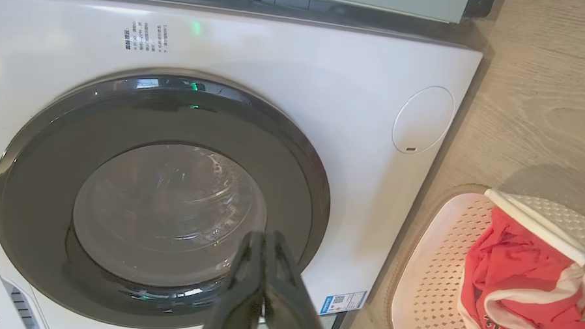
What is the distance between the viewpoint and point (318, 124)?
0.480 metres

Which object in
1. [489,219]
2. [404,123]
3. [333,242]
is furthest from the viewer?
[333,242]

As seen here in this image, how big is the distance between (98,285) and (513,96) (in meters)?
0.729

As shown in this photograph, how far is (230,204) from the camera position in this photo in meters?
0.530

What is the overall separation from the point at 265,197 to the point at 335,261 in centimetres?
23.0

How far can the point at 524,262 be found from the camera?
1.369 feet

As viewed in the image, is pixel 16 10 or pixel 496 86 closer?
pixel 16 10

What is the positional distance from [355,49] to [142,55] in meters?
0.274

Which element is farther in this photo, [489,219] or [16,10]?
[489,219]

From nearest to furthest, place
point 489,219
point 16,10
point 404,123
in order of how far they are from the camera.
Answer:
1. point 16,10
2. point 489,219
3. point 404,123

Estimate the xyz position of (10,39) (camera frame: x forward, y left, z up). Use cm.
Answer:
(34.2, 32.6, 14.7)

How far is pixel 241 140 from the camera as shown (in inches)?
16.69

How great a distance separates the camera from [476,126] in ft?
1.891

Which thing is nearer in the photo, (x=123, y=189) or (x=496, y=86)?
(x=123, y=189)

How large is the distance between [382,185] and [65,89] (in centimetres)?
48.9

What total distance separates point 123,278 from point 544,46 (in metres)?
0.744

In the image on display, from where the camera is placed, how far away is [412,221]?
63.2cm

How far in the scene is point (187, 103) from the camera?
37.7cm

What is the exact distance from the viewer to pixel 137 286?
533mm

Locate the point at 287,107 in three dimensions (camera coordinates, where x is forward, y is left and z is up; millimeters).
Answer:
(457, 8, 79)

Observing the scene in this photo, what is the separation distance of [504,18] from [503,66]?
73mm

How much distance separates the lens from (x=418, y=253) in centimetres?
46.0

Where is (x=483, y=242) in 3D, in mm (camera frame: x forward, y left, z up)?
(444, -254, -104)
